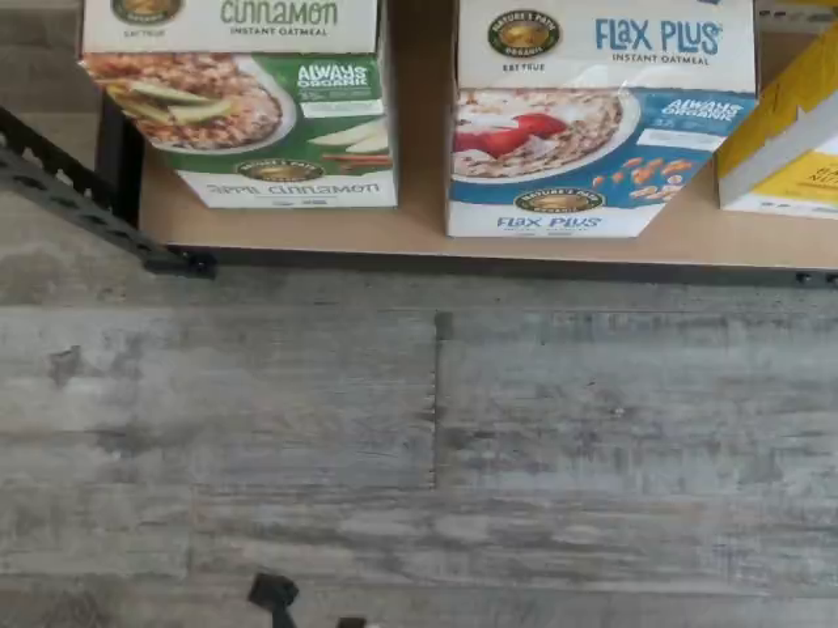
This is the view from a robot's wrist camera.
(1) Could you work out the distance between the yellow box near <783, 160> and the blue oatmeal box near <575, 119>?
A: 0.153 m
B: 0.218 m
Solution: A
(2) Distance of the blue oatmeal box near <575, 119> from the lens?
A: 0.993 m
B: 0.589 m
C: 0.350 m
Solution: C
